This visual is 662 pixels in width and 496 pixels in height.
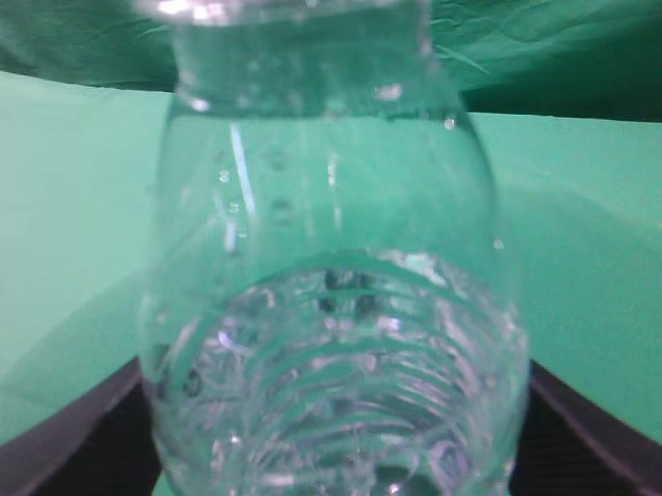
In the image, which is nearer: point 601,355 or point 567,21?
point 601,355

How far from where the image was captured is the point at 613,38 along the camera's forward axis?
0.40 metres

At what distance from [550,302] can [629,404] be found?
58mm

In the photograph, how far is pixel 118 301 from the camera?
0.27 metres

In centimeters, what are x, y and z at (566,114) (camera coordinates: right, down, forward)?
(20.0, -10.0, 43.8)

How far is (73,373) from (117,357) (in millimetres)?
19

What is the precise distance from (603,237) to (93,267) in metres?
0.28

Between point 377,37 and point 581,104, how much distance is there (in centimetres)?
18.5

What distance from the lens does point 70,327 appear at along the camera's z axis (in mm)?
255

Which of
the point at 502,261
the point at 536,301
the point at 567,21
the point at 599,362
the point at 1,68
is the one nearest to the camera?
the point at 599,362

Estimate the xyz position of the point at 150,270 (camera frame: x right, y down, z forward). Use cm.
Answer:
(-10.4, 2.3, 29.0)

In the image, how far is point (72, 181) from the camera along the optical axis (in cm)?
39.3

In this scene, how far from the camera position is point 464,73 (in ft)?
1.49

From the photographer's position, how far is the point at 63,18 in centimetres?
59.8

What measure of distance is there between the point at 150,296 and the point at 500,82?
340mm

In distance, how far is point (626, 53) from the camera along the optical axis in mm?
399

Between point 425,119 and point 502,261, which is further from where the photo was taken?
point 425,119

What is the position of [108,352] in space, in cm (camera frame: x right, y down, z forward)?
(-10.4, 5.7, 23.7)

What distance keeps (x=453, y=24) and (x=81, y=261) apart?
0.35 meters

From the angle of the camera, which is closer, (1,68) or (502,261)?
(502,261)

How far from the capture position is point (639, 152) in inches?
13.67

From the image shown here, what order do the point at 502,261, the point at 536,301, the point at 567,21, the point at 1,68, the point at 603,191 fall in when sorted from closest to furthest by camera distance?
the point at 536,301, the point at 502,261, the point at 603,191, the point at 567,21, the point at 1,68

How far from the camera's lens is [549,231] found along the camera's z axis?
0.28 metres
